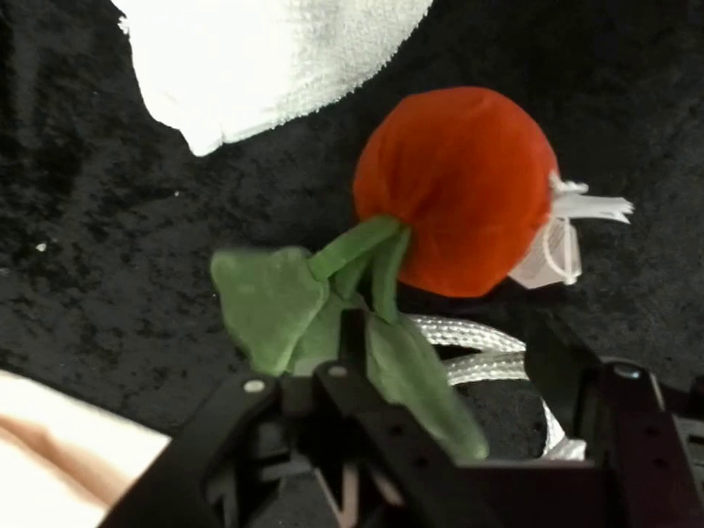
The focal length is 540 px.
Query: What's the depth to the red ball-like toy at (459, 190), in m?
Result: Somewhere near 0.168m.
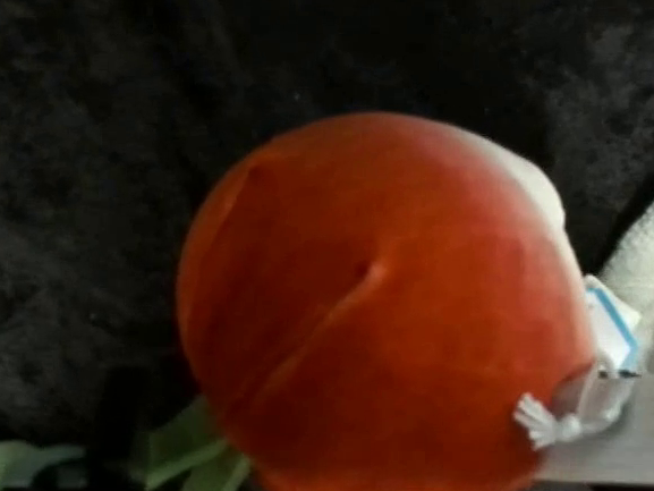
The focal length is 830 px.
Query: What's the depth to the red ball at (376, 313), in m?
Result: Somewhere near 0.129m.
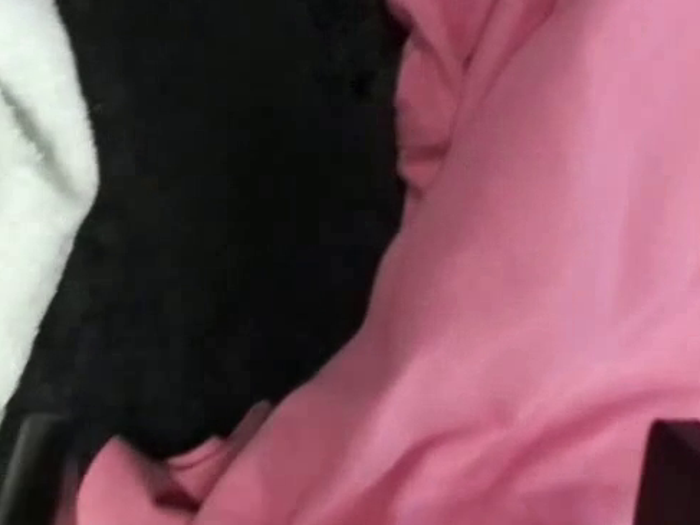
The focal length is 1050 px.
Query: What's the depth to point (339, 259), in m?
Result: Somewhere near 0.295m.
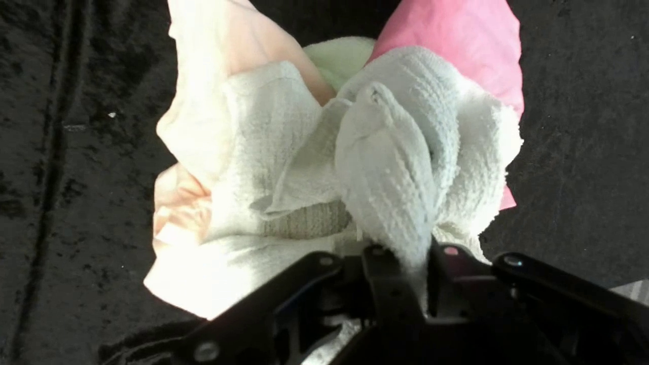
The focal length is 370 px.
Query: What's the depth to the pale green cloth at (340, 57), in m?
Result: Somewhere near 0.256m.
